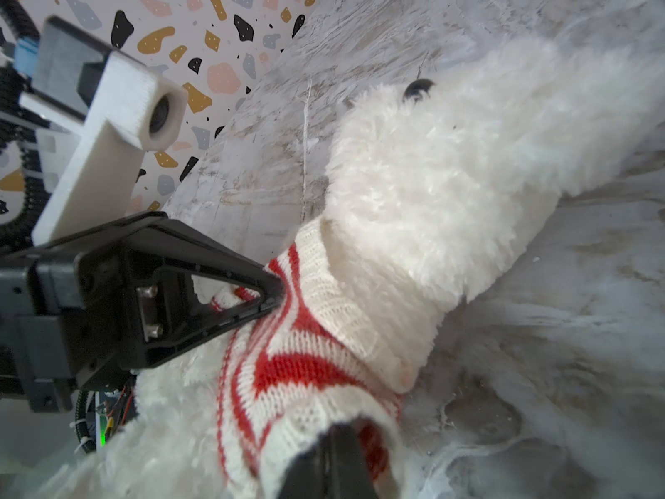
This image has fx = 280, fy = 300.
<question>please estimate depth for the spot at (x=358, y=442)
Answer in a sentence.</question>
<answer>The z-distance from the camera to the spot at (x=358, y=442) is 2.9 inches.</answer>
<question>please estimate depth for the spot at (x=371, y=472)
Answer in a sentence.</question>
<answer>The z-distance from the camera to the spot at (x=371, y=472) is 3.3 inches.</answer>
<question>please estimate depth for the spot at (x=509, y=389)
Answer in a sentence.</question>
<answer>The z-distance from the camera to the spot at (x=509, y=389) is 5.9 inches.</answer>
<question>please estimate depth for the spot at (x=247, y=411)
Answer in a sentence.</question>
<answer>The z-distance from the camera to the spot at (x=247, y=411) is 3.6 inches.</answer>
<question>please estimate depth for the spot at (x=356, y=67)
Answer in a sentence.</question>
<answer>The z-distance from the camera to the spot at (x=356, y=67) is 13.9 inches.</answer>
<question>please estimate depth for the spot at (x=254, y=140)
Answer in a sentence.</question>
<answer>The z-distance from the camera to the spot at (x=254, y=140) is 16.4 inches.</answer>
